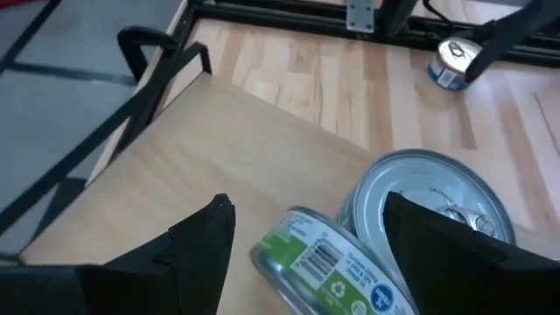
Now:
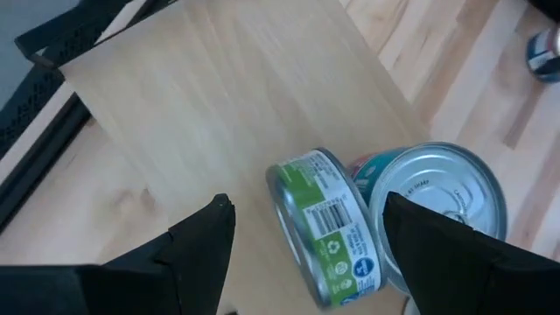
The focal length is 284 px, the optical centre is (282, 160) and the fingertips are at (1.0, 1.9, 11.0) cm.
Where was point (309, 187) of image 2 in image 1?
[289, 244]
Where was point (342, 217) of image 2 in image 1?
[331, 254]
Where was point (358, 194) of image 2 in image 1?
[341, 229]
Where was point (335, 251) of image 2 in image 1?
[342, 293]
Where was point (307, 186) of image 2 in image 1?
[287, 244]
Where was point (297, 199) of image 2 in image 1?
[284, 263]
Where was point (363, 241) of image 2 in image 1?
[365, 267]
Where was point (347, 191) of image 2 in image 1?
[325, 228]
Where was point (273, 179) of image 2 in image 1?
[257, 257]
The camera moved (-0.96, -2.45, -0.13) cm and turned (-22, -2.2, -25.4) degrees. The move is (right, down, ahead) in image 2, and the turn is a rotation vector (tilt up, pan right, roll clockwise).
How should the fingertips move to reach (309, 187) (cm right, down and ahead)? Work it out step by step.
In image 1: (289, 244)
Lens distortion: small
Corrected for the turn = (289, 244) rotated by (22, 2.2, 25.4) degrees = (287, 133)
Shift in y = 133 - 187 = -54 px
Pixels from centre = 133 - 160 = -27 px
Depth = (focal length × move down - pixels from centre × move ahead) / shift = (284 × (-2.45) - (-27) × (-0.13)) / (-54) = (-695.8 - 3.51) / (-54) = -699.31 / (-54) = 13.0 cm
Right of the camera = (x - centre x) × depth / focal length = (309 - 282) × 13.0 / 284 = 1.2 cm
Down from the camera = (y - centre y) × depth / focal length = (187 - 160) × 13.0 / 284 = 1.2 cm
Offset = (right, down, depth) - fingertips = (1.2, 1.2, 13.0) - (1.0, 1.9, 11.0) = (0.2, -0.7, 2.0) cm
If I closed now, would that point be between the fingertips? no
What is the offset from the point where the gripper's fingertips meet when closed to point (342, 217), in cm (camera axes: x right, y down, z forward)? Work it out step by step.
In image 1: (331, 254)
Lens distortion: small
Corrected for the turn = (331, 254) rotated by (22, 2.2, 25.4) degrees = (319, 159)
Shift in y = 159 - 217 = -58 px
Pixels from centre = 159 - 160 = -1 px
Depth = (focal length × move down - pixels from centre × move ahead) / shift = (284 × (-2.45) - (-1) × (-0.13)) / (-58) = (-695.8 - 0.13) / (-58) = -695.93 / (-58) = 12.0 cm
Right of the camera = (x - centre x) × depth / focal length = (342 - 282) × 12.0 / 284 = 2.5 cm
Down from the camera = (y - centre y) × depth / focal length = (217 - 160) × 12.0 / 284 = 2.4 cm
Offset = (right, down, depth) - fingertips = (2.5, 2.4, 12.0) - (1.0, 1.9, 11.0) = (1.5, 0.5, 1.0) cm
If I closed now, would that point be between the fingertips? maybe
